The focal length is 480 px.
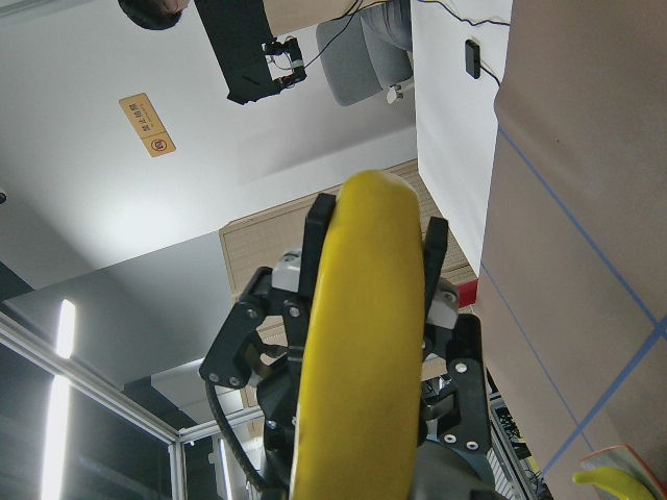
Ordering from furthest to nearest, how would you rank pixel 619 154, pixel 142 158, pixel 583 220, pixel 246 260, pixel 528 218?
pixel 142 158
pixel 246 260
pixel 528 218
pixel 583 220
pixel 619 154

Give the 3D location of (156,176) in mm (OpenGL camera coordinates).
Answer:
(-1115, 454, -3031)

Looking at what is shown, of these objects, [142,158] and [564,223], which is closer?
[564,223]

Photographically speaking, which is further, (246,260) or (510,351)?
(246,260)

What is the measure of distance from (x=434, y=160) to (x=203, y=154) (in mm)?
1843

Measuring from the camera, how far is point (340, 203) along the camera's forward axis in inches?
6.70

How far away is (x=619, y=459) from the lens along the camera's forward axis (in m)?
0.637

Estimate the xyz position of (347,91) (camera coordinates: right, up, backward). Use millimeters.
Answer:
(73, 839, -2562)

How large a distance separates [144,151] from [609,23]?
2.830 m

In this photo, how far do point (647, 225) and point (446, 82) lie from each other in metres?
0.834

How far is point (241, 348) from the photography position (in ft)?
0.752

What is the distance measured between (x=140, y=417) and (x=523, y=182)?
1.252 m

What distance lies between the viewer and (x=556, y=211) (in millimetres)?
704

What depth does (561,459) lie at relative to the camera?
40.59 inches

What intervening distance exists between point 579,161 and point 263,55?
35.16 inches

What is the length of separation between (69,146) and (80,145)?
6.3 centimetres

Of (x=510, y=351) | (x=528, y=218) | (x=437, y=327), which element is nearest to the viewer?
(x=437, y=327)

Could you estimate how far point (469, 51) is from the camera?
40.81 inches

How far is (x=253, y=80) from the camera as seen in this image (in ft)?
4.214

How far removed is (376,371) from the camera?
144 millimetres

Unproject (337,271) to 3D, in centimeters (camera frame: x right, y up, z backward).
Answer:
(0.1, -0.7, -15.1)

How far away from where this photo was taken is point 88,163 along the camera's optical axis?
287.3 centimetres

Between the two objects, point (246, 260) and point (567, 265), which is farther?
point (246, 260)
